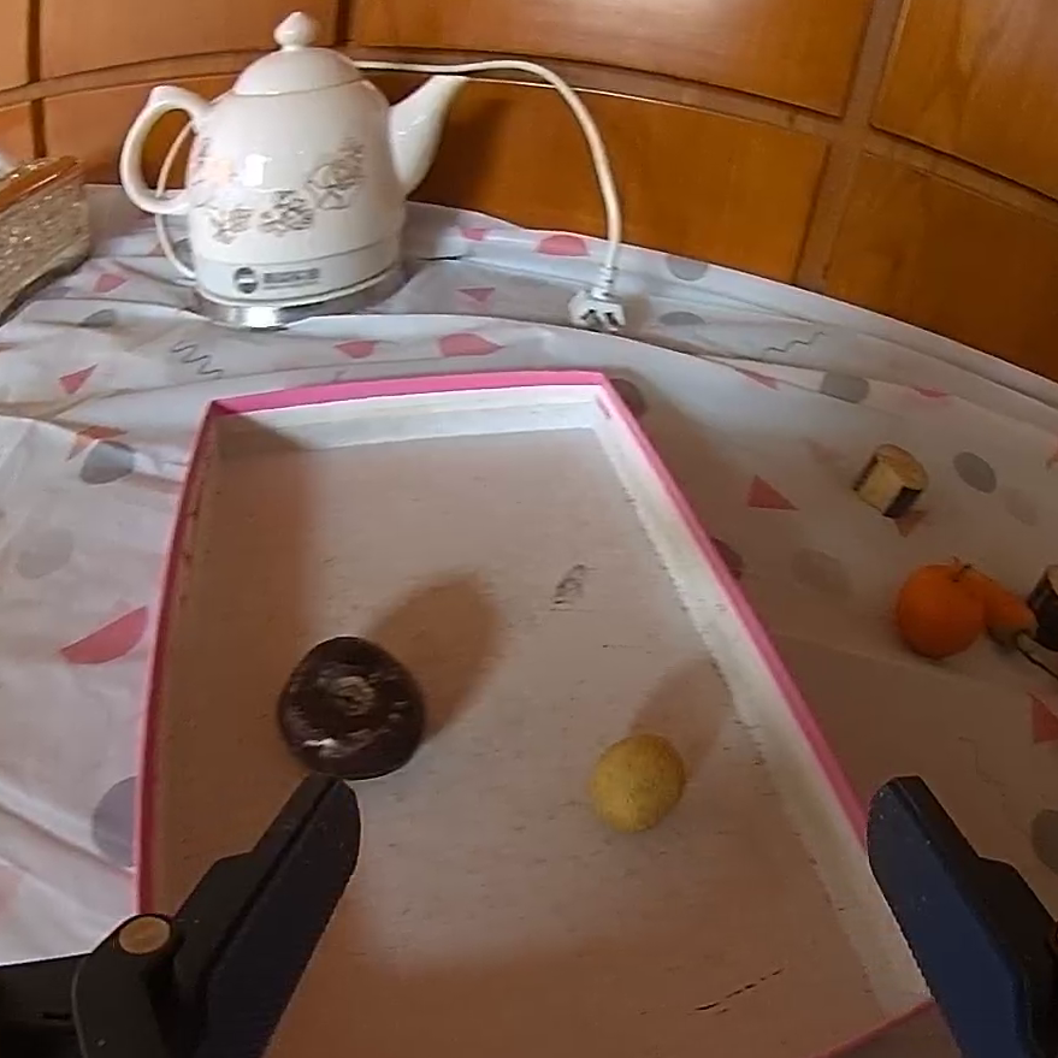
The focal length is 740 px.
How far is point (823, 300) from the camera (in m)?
0.499
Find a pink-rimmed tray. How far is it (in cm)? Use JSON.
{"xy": [715, 571], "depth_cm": 25.7}
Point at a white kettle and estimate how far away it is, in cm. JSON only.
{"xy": [294, 185], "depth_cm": 35.8}
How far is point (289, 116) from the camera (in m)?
0.341
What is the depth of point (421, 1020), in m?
0.159
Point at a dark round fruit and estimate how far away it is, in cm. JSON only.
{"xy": [350, 709], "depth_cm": 19.8}
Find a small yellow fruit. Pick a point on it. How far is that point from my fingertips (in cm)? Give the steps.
Where the fingertips would meet: pixel (609, 771), depth ≈ 13.1 cm
Small yellow fruit: pixel (639, 784), depth ≈ 19.8 cm
Ahead = object depth − fingertip depth = 19.8 − 13.1 = 6.7 cm
Right of the fingertips ≈ 0.8 cm
Down from the fingertips ≈ 2.2 cm
Straight-line distance = √(ahead² + right² + down²) = √(6.7² + 0.8² + 2.2²) = 7.1 cm
